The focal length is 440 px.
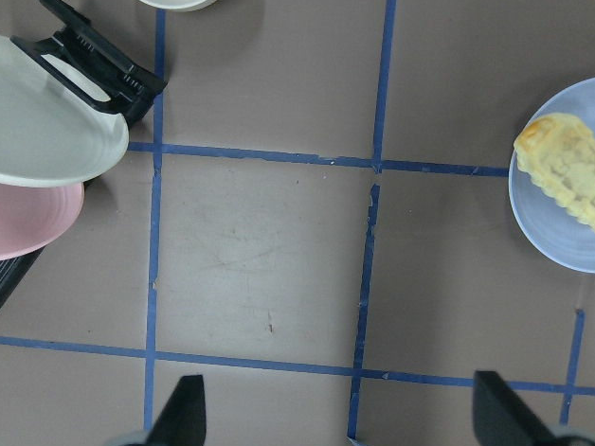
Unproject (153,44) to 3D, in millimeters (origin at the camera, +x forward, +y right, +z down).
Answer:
(476, -155, -193)

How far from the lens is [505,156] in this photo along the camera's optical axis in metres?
0.471

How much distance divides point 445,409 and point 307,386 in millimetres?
163

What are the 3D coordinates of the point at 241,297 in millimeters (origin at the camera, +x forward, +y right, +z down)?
(506, -65, 86)

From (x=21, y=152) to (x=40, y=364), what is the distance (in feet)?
0.927

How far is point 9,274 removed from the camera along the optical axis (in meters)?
0.502

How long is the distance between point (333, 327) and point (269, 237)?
0.416 ft

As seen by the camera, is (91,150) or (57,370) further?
(57,370)

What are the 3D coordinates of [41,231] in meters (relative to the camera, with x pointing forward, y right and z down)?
(0.423, -0.246, 0.008)

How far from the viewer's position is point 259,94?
477 millimetres

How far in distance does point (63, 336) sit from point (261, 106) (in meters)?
0.358

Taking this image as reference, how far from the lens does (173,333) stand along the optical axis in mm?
516

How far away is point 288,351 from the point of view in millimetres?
511

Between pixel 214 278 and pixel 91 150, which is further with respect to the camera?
pixel 214 278

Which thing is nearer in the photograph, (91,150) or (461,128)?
(91,150)

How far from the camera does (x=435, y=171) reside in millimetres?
477

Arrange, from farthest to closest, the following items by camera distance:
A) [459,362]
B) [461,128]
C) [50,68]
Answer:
[459,362]
[461,128]
[50,68]

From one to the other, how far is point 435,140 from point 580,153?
0.135 metres

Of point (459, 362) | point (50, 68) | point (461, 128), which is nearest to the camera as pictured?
point (50, 68)

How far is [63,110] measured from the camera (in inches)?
17.86

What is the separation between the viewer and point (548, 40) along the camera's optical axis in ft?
1.490

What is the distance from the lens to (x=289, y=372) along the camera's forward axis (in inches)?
20.24

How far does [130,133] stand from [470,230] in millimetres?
391
